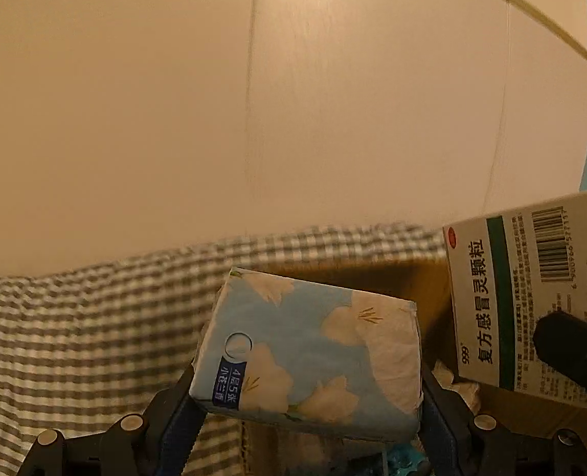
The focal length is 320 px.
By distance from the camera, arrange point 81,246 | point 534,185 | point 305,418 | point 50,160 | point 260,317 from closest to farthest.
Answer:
point 305,418, point 260,317, point 50,160, point 81,246, point 534,185

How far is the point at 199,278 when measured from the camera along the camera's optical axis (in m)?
0.320

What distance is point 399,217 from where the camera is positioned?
0.420 metres

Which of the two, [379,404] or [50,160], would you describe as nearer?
[379,404]

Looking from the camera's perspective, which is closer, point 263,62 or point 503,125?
point 263,62

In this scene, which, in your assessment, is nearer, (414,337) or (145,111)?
(414,337)

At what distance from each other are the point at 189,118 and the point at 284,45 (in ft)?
0.429

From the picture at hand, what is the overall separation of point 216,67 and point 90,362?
13.38 inches

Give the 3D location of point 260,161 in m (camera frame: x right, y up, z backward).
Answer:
(-0.038, 0.090, -0.357)

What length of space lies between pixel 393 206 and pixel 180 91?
11.98 inches

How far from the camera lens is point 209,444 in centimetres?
23.4

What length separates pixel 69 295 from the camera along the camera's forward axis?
301 mm

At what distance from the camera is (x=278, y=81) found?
12.57 inches

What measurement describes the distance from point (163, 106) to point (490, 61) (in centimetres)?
43.1

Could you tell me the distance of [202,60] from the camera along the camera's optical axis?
0.959ft

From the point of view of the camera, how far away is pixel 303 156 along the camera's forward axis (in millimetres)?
363

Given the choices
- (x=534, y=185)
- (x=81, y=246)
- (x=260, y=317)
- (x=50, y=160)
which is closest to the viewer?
(x=260, y=317)

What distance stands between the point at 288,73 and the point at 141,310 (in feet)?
0.985

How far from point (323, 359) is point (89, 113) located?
0.365 meters

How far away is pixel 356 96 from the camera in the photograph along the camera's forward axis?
33.9 centimetres

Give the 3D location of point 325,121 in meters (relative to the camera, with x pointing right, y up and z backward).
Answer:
(0.036, 0.136, -0.348)

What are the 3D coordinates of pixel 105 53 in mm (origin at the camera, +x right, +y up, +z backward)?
(-206, 209, -256)

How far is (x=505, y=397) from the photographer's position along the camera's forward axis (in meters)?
0.202
